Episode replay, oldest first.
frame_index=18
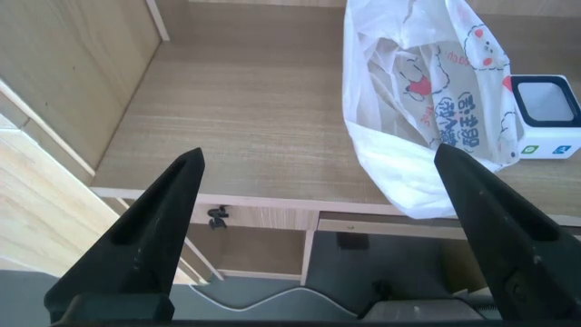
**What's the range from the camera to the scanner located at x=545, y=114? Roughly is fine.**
0.41 meters

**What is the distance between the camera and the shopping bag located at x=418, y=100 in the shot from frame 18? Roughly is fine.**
0.50 meters

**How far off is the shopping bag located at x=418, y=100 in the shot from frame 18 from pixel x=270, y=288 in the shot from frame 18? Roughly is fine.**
0.78 meters

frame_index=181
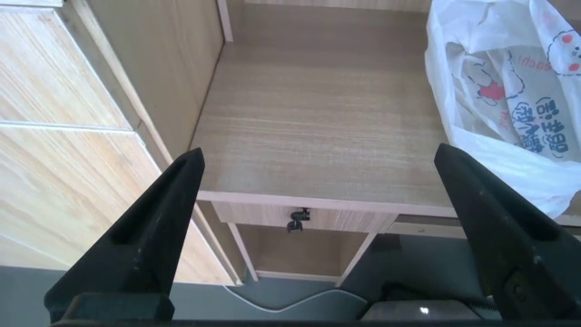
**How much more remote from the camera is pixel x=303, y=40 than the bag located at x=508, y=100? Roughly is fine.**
0.10 meters

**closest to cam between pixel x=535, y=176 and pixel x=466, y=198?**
pixel x=466, y=198

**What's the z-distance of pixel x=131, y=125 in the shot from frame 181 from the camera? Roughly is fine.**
0.31 meters

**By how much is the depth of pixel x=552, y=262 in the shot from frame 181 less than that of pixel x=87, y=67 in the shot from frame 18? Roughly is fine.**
0.32 meters

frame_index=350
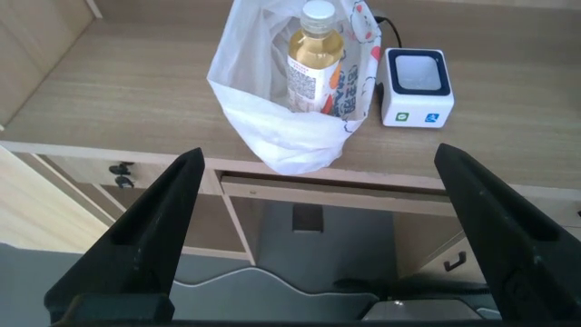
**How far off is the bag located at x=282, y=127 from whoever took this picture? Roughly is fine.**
0.37 meters

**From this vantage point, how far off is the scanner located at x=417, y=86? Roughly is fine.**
0.44 meters

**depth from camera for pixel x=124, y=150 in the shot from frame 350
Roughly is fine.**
0.44 meters

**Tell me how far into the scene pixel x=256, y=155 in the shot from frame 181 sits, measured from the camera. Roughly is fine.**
0.43 meters

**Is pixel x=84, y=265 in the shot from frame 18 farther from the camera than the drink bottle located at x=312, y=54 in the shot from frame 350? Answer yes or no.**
no

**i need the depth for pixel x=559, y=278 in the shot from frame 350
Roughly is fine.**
0.07 meters

